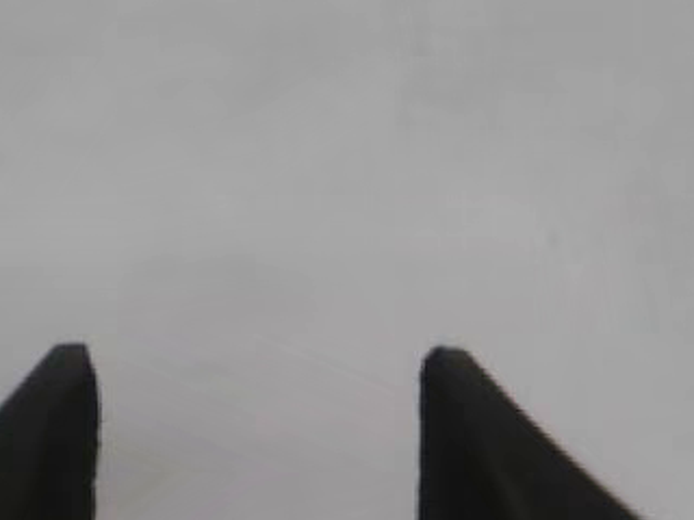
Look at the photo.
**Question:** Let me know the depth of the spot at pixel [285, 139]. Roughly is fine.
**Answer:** 44 centimetres

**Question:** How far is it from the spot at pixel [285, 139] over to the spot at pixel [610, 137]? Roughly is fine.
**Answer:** 13 centimetres

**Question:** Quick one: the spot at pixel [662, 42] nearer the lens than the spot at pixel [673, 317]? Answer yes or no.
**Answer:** No

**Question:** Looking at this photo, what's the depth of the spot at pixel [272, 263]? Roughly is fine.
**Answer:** 40 centimetres

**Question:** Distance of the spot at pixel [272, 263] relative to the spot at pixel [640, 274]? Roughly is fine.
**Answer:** 13 centimetres

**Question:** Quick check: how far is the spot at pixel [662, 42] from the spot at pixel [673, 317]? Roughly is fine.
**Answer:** 14 centimetres

